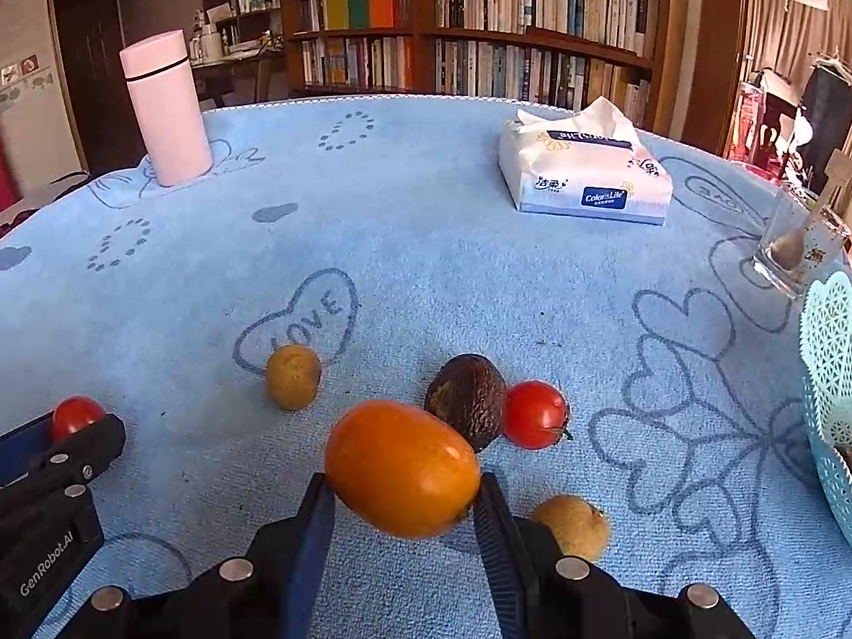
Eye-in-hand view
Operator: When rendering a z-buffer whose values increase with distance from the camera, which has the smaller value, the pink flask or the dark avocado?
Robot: The dark avocado.
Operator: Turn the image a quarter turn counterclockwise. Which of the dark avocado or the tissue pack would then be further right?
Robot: The dark avocado.
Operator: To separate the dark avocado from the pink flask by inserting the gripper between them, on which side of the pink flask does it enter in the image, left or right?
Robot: Right.
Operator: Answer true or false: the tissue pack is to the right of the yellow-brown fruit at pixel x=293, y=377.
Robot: True.
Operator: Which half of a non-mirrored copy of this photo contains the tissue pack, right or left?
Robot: Right.
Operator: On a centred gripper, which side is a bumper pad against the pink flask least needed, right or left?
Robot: Right.
